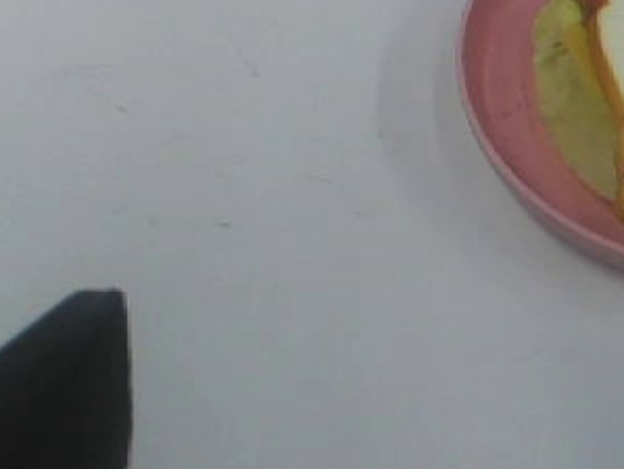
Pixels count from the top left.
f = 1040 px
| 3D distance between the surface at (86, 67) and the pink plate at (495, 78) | 19cm |
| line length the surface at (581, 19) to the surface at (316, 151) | 12cm |
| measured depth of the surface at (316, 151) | 44cm |
